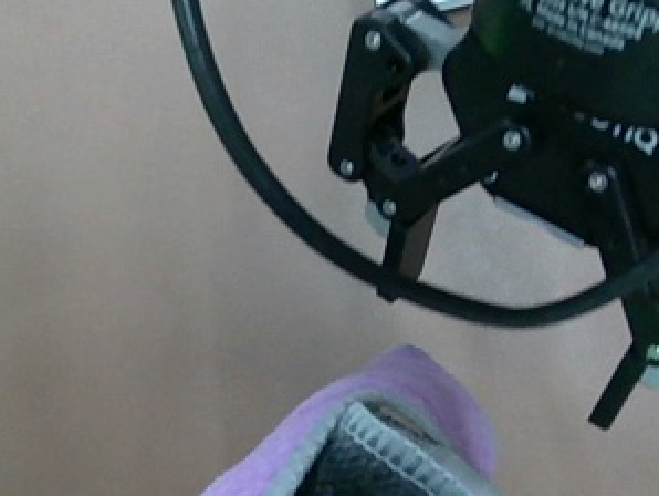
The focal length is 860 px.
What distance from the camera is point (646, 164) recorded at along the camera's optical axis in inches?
8.60

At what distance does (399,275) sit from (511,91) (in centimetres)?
7.6

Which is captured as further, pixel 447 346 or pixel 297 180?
pixel 297 180

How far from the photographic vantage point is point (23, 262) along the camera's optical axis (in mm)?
581

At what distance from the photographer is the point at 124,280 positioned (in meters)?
0.561

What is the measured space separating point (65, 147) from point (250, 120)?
5.44 inches

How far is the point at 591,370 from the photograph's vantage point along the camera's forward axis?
48.1 centimetres

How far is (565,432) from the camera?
46.8 centimetres

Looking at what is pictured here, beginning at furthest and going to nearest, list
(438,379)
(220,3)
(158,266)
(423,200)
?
(220,3) → (158,266) → (423,200) → (438,379)

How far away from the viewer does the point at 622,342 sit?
486mm

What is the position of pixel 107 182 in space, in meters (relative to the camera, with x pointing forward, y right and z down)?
(0.599, -0.155, -0.045)

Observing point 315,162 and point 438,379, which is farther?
point 315,162

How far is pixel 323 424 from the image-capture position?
0.490ft

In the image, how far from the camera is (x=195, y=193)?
582 mm

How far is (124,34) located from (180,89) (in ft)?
0.250

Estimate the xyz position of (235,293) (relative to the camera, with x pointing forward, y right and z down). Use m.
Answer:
(0.542, -0.060, 0.029)

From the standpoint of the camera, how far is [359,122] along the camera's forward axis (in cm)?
26.8

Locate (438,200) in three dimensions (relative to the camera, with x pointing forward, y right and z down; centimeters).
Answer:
(25.9, 3.3, -1.4)

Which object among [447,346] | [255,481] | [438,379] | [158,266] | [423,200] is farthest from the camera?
[158,266]

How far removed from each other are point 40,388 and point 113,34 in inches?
11.09

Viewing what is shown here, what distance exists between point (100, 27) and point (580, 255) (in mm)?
400

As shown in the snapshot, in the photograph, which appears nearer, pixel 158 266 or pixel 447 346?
pixel 447 346

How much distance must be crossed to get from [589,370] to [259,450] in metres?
0.365
